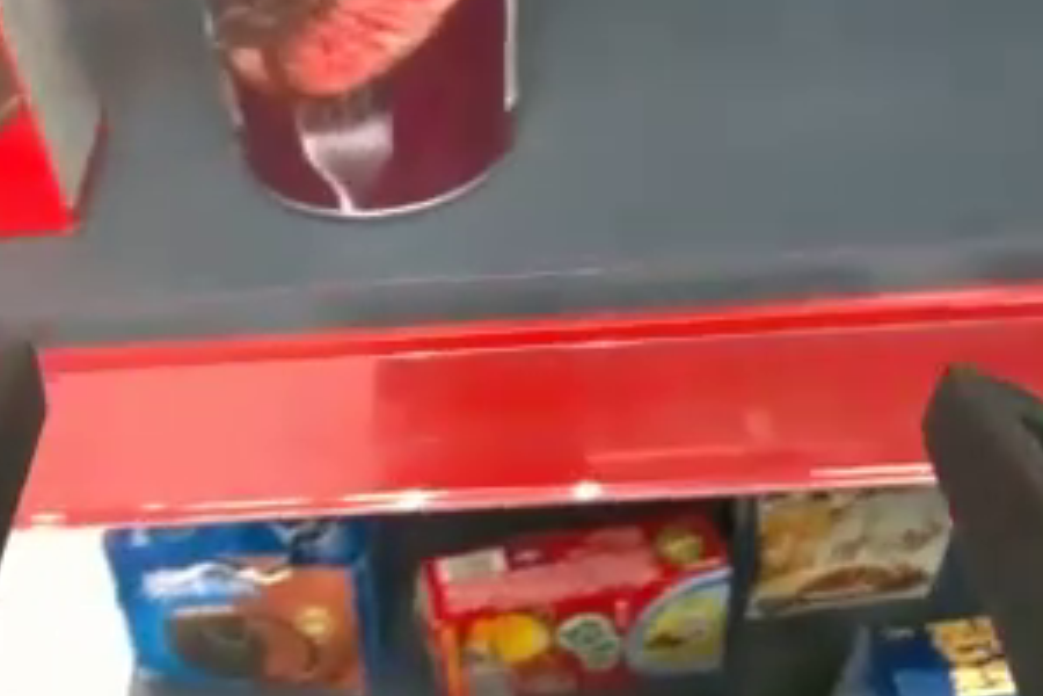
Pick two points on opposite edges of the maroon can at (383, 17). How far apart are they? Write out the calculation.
True size ≈ 5.9 cm
Edge pixels: (210, 17), (512, 17)
Apparent size = 512 − 210 = 302 px
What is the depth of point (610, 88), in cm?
26.0
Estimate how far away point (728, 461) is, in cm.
23.0
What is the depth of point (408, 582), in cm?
58.2
